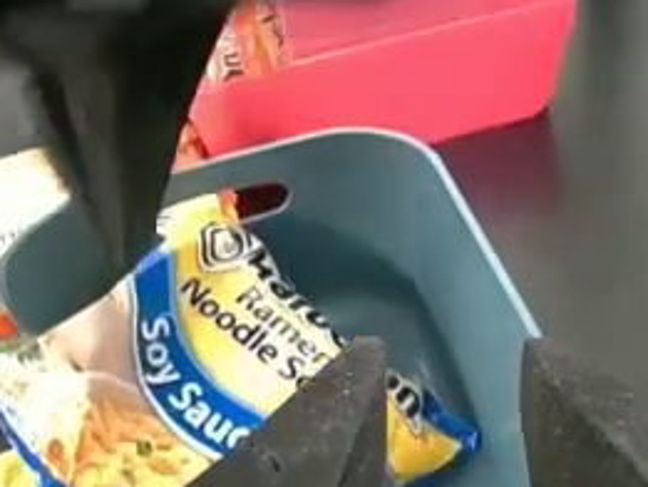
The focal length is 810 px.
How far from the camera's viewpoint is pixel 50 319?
0.27 metres

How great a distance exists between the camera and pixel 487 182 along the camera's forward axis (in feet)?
1.20

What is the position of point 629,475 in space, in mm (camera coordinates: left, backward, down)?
(-27, -68, 20)

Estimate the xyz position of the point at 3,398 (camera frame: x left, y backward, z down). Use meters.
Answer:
(0.087, -0.228, 0.043)

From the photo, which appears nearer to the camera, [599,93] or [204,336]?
[204,336]

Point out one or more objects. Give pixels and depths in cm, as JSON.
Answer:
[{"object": "packet", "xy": [214, 361], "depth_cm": 24.0}]

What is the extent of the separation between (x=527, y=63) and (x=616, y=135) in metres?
0.06

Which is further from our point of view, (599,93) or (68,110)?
(599,93)

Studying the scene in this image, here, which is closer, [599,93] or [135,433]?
[135,433]

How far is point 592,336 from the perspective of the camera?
0.983 ft

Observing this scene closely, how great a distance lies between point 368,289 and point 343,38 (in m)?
0.19

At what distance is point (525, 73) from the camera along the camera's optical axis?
36.7 centimetres

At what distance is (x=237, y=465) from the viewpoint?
7.0 centimetres

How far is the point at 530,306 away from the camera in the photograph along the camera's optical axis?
31.3 centimetres

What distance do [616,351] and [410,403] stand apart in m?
0.09

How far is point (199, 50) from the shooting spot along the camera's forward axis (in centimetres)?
20.8

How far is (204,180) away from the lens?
0.28m

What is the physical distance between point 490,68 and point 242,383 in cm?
19.8
